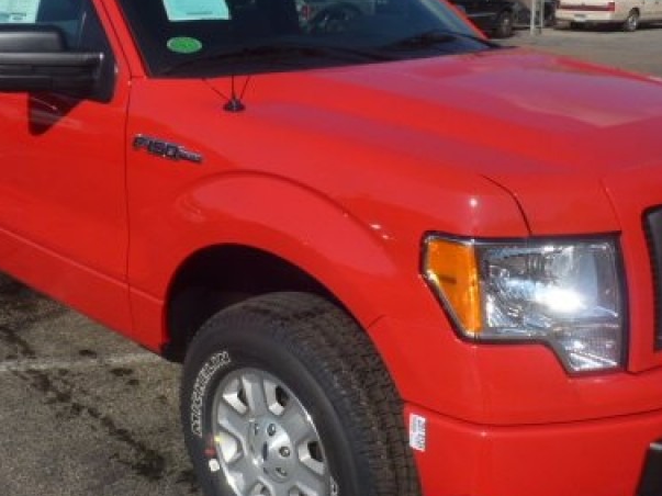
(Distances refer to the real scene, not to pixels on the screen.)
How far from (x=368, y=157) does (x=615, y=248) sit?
0.62m

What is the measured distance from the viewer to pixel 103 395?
3.71 m

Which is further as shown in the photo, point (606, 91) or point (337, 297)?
point (606, 91)

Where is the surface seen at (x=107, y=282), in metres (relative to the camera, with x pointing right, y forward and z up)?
(-0.78, 3.06, -0.12)

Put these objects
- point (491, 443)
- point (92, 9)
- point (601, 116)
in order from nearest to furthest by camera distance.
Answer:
point (491, 443) → point (601, 116) → point (92, 9)

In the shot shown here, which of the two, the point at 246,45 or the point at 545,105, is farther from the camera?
the point at 246,45

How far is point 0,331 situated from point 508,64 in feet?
9.22

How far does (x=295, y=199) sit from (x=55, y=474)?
1.54 meters

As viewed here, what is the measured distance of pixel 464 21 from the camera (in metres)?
3.90

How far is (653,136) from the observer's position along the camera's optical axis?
2.31 meters

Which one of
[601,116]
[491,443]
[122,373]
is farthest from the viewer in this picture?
[122,373]

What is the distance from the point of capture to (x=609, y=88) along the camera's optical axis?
2798 mm

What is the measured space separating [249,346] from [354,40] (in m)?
1.36

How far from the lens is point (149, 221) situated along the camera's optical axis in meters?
2.76

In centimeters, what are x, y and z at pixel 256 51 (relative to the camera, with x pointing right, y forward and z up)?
(-26, 300, 68)

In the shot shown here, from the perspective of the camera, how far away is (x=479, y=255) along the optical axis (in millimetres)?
1998

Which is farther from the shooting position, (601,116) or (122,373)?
(122,373)

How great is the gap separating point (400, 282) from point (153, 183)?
0.99 m

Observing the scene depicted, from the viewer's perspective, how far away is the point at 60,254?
3255mm

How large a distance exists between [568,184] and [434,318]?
1.44ft

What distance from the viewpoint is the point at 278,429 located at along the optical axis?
2485 mm

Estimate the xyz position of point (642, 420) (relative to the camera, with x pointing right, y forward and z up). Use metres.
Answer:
(0.72, 2.07, -0.40)

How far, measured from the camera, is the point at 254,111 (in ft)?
8.28
